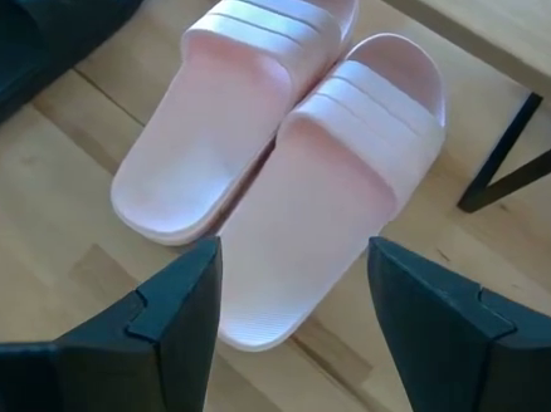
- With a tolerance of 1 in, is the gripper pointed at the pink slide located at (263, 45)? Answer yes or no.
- no
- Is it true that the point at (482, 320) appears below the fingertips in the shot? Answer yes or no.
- yes
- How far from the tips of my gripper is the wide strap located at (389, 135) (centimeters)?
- 16.9 cm
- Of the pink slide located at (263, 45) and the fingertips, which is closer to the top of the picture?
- the pink slide located at (263, 45)
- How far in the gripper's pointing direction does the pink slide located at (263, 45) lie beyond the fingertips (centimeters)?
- 19.8 cm
